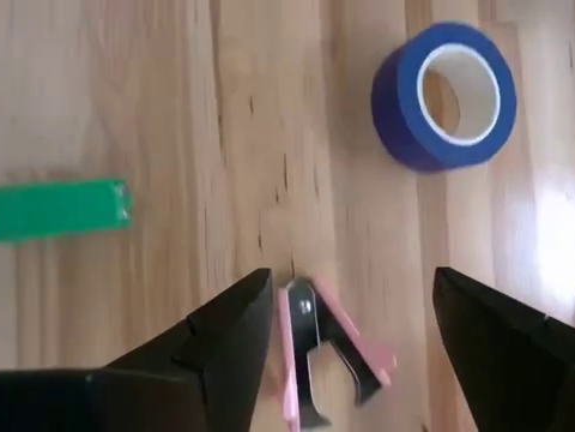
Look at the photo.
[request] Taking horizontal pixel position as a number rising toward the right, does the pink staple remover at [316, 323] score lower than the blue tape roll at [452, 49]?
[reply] yes
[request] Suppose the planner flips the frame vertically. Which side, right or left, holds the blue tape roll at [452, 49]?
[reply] right
